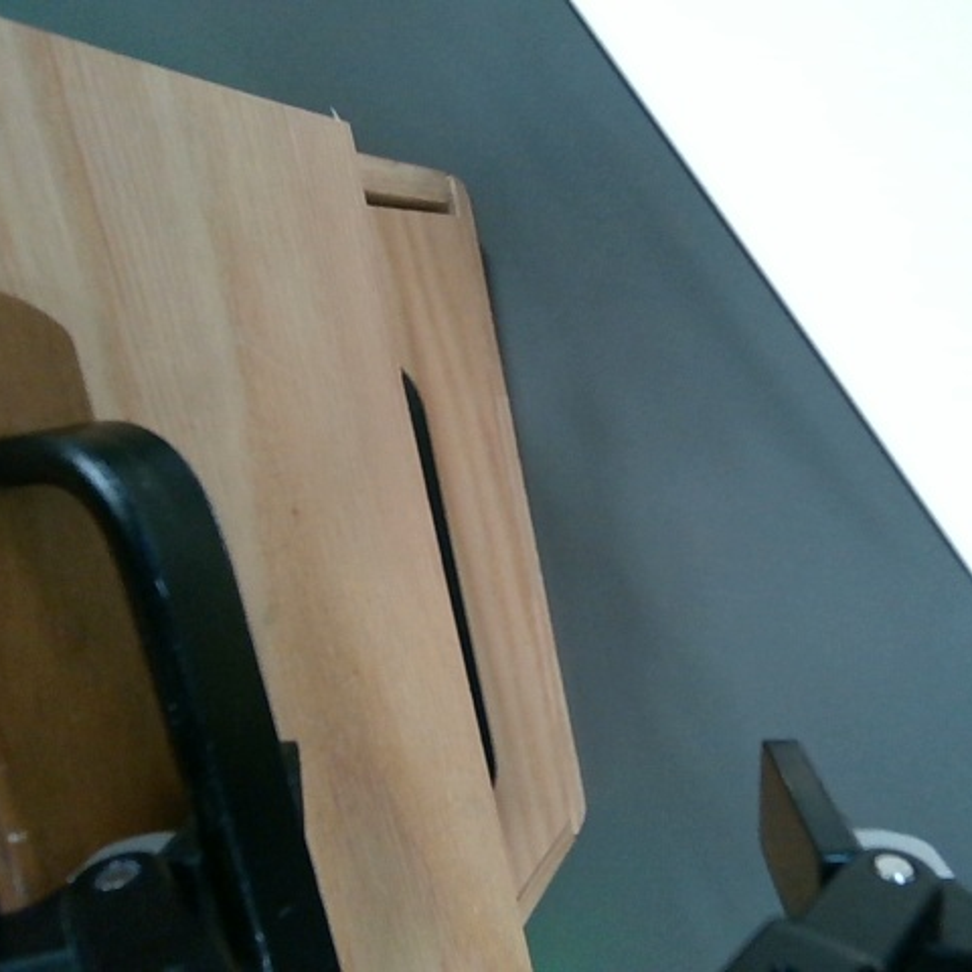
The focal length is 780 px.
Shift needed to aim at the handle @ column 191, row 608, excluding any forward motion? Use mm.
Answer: left by 43 mm, up by 42 mm
